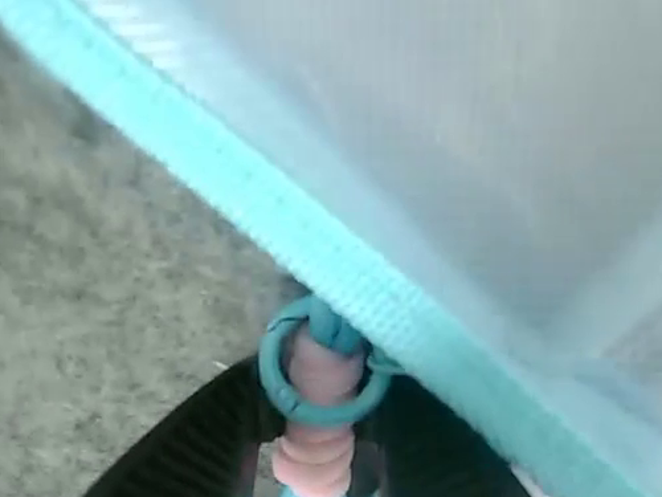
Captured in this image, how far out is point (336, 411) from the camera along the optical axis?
0.114 metres

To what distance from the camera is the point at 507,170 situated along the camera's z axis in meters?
0.098

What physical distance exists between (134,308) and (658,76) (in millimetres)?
98

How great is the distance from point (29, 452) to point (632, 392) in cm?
12.8

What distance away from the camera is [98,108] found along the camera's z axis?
0.308 feet

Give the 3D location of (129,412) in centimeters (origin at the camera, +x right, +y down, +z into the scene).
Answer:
(-4.2, 3.5, 12.6)

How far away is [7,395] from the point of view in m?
0.126

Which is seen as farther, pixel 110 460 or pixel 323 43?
pixel 110 460

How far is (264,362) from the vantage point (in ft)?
0.368

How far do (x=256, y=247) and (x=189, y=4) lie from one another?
40 millimetres

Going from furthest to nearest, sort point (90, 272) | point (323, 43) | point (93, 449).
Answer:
point (93, 449), point (90, 272), point (323, 43)

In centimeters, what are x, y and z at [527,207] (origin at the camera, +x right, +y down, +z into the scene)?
(3.3, -0.7, 10.1)

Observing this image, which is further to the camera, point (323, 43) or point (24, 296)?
point (24, 296)

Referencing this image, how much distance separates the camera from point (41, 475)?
0.447 ft

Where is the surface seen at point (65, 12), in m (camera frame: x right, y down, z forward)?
(-0.038, -0.034, 0.090)

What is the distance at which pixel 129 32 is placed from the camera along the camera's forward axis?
91 millimetres

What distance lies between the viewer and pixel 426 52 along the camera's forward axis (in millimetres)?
91

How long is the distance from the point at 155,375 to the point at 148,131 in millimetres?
52

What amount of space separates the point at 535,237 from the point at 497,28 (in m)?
0.035

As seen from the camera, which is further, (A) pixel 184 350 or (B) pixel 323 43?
(A) pixel 184 350

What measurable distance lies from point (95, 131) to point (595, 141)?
81 mm

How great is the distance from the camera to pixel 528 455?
0.105m

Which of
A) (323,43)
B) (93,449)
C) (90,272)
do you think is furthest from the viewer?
(93,449)
